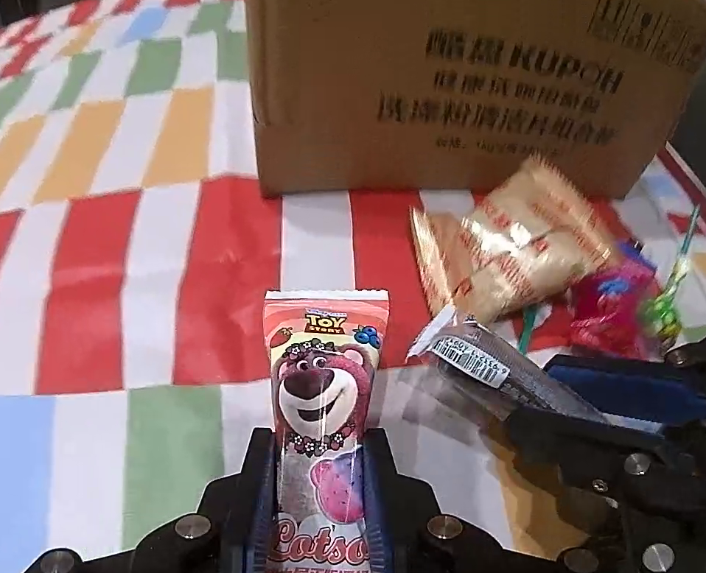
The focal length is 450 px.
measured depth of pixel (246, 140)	250 mm
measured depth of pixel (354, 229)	214 mm
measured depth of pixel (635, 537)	72 mm
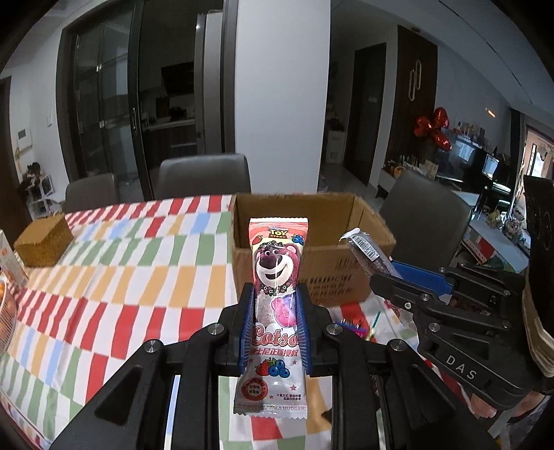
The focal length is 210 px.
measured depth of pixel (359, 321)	330 mm
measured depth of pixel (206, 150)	1524 mm
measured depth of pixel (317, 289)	311 mm
